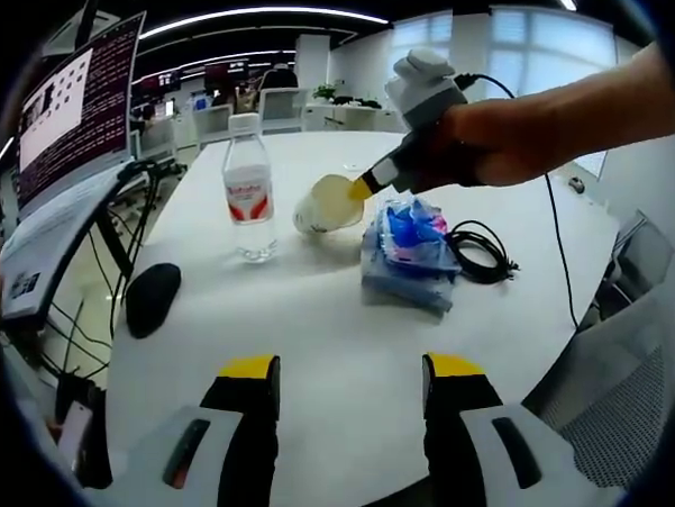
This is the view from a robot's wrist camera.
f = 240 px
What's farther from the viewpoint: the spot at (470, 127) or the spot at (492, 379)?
the spot at (492, 379)
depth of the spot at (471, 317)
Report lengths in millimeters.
229 mm
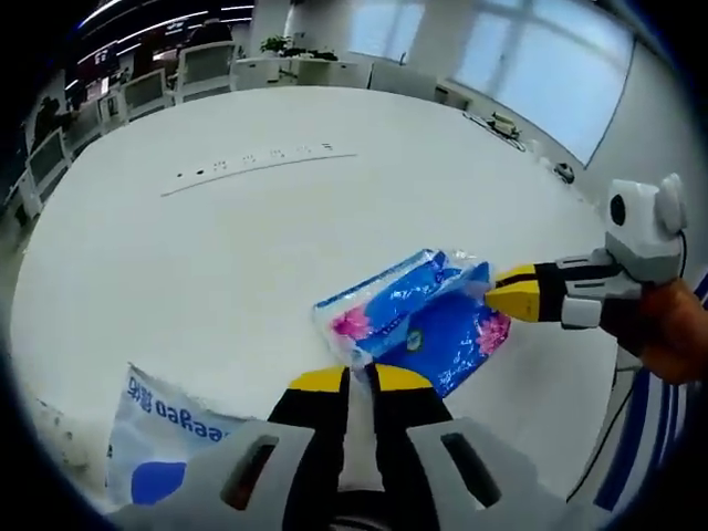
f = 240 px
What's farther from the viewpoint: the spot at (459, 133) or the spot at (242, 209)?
the spot at (459, 133)
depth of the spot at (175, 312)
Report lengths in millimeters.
135 mm
